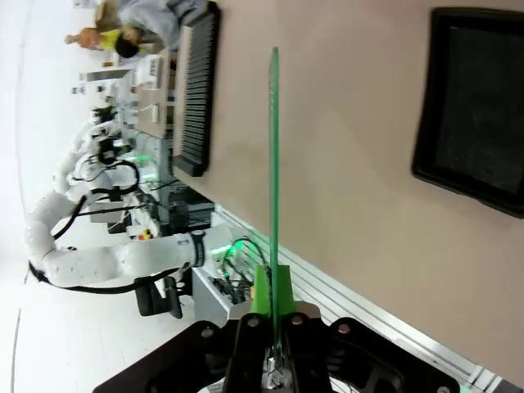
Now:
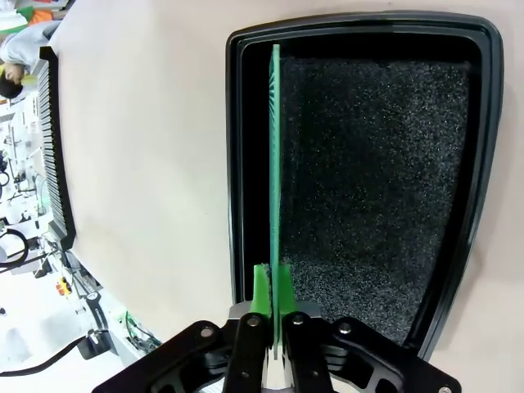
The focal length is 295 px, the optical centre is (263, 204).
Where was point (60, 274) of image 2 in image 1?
[144, 227]
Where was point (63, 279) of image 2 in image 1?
[147, 231]
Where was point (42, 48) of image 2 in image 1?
[208, 2]
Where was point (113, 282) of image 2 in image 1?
[247, 201]
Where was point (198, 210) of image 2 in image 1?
[380, 116]
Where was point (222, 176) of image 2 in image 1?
[406, 91]
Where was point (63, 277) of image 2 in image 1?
[147, 230]
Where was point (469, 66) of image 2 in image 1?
out of view
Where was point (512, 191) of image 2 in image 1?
out of view
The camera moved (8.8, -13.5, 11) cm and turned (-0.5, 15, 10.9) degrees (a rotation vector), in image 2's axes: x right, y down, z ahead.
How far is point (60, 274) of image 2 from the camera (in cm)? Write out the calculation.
Same point in image 1: (144, 227)
Lens distortion: too large to triangulate
Depth: about 183.1 cm
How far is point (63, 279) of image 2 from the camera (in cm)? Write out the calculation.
Same point in image 1: (147, 231)
Lens distortion: too large to triangulate
Depth: about 174.7 cm
